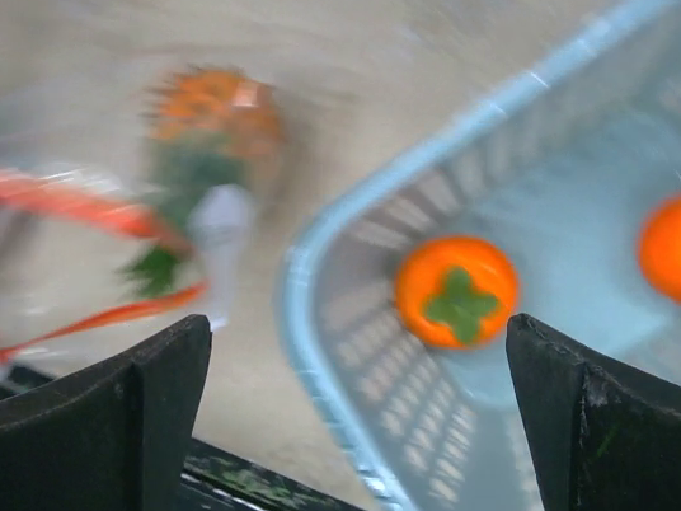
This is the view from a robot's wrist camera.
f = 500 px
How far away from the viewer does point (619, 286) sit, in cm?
35.4 cm
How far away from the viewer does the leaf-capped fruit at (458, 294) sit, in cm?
32.9 cm
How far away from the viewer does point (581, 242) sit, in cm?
36.1 cm
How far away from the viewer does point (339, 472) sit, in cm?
42.3 cm
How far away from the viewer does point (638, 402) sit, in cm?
7.9 cm
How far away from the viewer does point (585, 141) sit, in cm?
36.3 cm
